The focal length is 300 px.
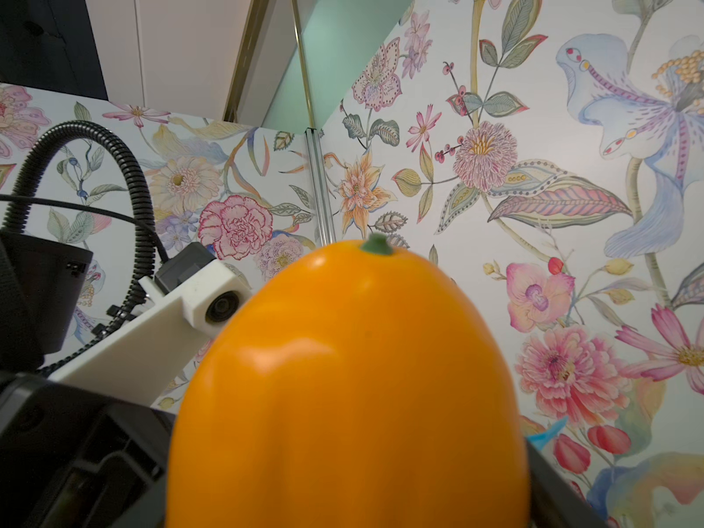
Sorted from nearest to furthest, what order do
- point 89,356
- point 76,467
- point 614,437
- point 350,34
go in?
point 76,467, point 89,356, point 614,437, point 350,34

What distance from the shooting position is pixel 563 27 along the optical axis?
1.049ft

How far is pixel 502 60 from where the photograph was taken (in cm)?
38.4

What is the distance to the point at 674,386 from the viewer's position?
0.873 ft

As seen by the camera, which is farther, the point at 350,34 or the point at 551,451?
the point at 350,34

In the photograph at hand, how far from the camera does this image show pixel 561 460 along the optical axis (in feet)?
1.16

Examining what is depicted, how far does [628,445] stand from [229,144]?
87.4 centimetres

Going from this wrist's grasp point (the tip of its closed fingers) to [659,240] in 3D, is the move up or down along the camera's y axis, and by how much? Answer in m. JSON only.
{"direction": "up", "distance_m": 0.069}

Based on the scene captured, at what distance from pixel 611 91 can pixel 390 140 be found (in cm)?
36.9

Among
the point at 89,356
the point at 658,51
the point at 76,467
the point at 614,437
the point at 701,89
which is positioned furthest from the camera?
the point at 614,437

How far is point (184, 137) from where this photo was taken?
70.0cm

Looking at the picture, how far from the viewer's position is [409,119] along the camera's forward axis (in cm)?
54.2

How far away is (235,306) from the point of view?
0.17 m

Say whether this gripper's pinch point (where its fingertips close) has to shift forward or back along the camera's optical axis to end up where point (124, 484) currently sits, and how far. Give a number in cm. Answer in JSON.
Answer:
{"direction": "forward", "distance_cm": 1.9}

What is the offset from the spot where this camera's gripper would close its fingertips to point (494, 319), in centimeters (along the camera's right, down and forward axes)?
(20.1, 2.7, 32.1)

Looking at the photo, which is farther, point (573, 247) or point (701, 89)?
point (573, 247)

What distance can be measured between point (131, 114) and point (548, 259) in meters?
0.83

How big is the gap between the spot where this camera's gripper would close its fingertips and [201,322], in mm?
106

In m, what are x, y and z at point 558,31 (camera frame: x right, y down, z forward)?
(0.245, -0.256, 0.324)

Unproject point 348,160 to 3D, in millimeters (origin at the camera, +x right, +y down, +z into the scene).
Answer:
(-7, -242, 731)

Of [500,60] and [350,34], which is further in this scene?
[350,34]

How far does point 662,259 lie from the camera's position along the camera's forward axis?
26.5cm

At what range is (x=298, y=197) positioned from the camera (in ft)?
2.66

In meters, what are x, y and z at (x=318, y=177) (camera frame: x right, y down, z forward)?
(-0.091, -0.227, 0.830)

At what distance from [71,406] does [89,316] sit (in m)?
0.58

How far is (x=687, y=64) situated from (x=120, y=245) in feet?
2.77

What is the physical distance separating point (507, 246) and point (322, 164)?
0.59 meters
